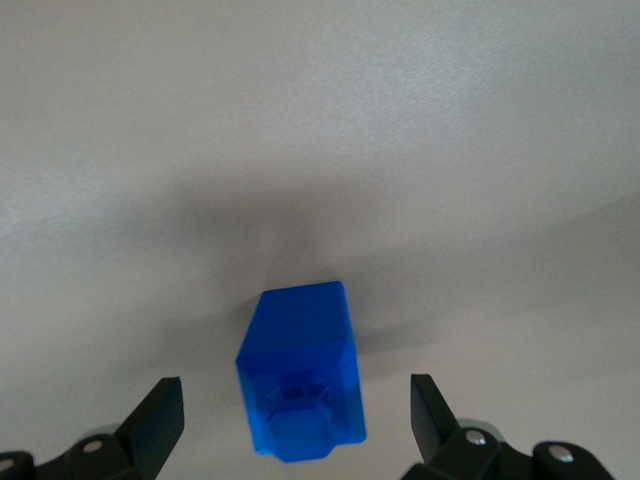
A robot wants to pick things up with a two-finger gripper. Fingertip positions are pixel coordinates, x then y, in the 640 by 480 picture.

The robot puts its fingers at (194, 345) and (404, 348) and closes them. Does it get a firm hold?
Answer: Yes

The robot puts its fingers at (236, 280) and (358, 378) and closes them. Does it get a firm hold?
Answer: No

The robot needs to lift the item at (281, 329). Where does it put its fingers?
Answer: [[222, 384], [384, 362]]

